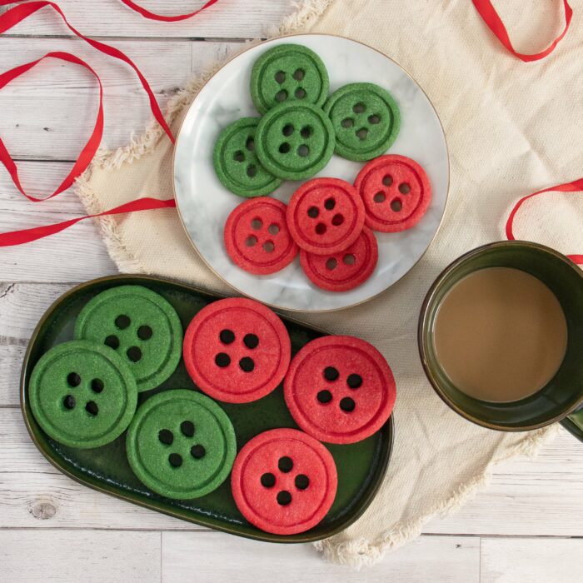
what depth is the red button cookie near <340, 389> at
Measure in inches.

24.3 in

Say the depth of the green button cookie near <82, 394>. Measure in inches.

24.3 in

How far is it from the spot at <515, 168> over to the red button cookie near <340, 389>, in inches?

7.6 in

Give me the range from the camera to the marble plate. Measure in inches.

25.0 in

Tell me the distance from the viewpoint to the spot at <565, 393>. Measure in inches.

22.1 in

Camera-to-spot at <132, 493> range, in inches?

24.9 in

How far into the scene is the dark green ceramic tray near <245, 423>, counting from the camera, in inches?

24.8 in

